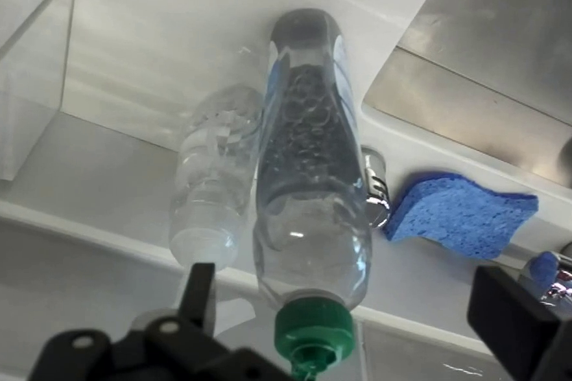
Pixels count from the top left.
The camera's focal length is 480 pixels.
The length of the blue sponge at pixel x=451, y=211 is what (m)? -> 0.106
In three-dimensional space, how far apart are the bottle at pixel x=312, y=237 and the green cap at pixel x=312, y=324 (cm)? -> 3.9
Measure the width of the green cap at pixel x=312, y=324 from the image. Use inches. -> 1.1
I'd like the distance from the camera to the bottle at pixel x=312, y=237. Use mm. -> 193
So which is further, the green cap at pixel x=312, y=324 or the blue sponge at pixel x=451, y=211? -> blue sponge
